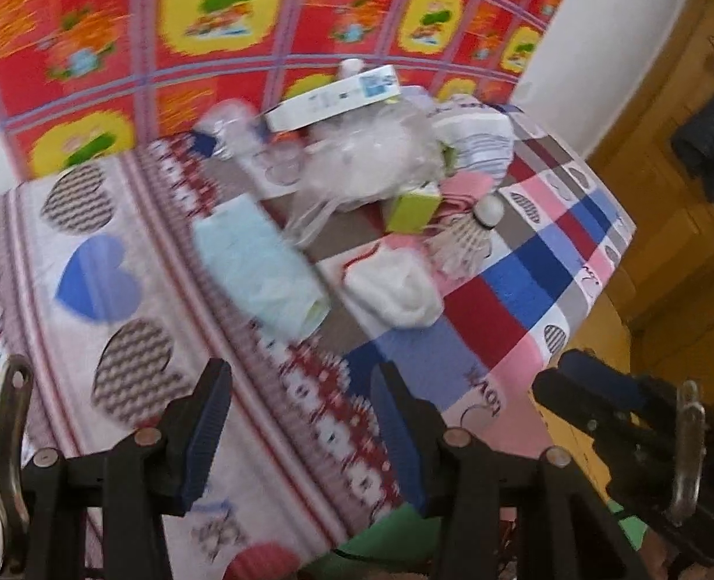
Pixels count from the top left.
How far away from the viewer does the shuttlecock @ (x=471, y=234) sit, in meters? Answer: 0.305 m.
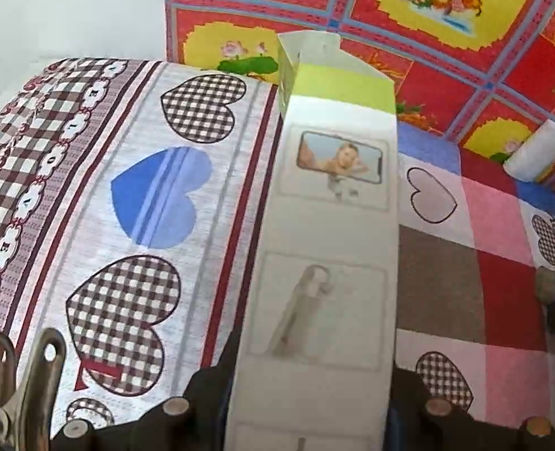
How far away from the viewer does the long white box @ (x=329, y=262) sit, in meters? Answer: 0.095 m.
